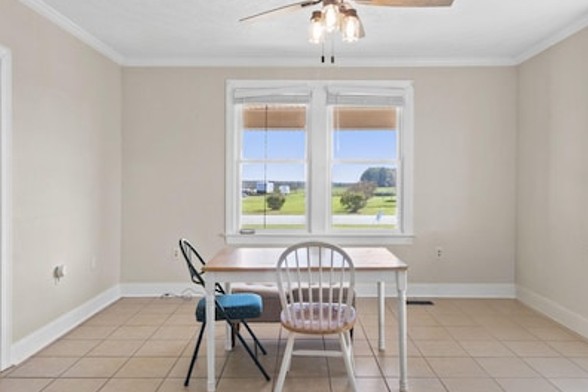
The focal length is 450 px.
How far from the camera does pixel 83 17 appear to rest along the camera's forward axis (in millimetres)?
3676

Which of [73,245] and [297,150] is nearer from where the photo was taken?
[73,245]

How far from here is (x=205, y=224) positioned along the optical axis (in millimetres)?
5046

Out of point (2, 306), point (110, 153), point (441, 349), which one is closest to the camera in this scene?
point (2, 306)

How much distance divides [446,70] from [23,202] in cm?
434

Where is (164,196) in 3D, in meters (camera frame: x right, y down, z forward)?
(-1.48, 0.00, 5.04)

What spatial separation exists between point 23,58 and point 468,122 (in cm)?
433

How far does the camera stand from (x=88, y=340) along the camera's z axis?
3.63 metres

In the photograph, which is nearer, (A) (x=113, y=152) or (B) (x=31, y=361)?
(B) (x=31, y=361)

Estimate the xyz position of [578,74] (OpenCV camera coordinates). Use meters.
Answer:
(2.42, -1.03, 3.85)

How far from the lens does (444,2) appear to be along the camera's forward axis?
7.95 ft

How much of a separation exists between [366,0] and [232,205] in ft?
10.0

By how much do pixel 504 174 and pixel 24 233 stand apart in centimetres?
471

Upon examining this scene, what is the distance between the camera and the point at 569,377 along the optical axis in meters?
3.03

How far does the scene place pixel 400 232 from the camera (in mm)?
5096

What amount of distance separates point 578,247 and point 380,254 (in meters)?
1.89

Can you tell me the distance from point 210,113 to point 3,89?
7.52ft

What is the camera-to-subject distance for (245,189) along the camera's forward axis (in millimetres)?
5159

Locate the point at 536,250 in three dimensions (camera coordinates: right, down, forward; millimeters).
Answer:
(2451, 544, 4593)

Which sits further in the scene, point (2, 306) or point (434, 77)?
point (434, 77)

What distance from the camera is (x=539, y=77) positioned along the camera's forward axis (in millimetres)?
4499

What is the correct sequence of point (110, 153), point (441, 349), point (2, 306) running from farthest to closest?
point (110, 153) > point (441, 349) > point (2, 306)

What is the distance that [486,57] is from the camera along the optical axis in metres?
4.93
